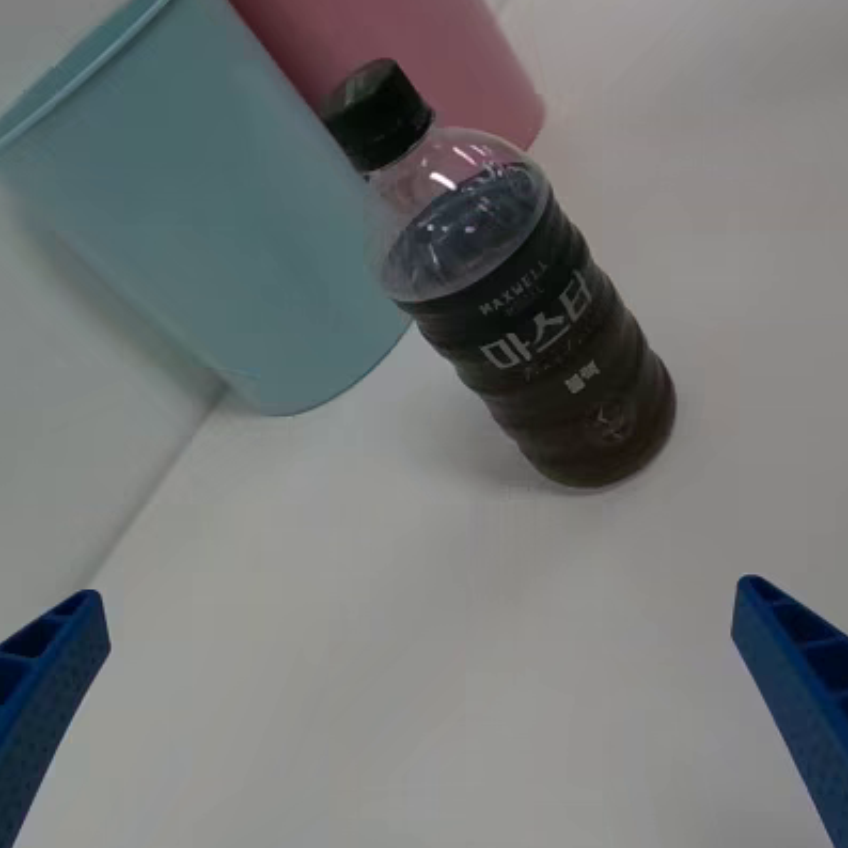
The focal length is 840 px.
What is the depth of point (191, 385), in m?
0.579
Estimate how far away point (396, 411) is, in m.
0.465
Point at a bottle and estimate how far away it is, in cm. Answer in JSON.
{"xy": [517, 315], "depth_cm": 28.0}
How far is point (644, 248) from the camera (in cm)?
42.2
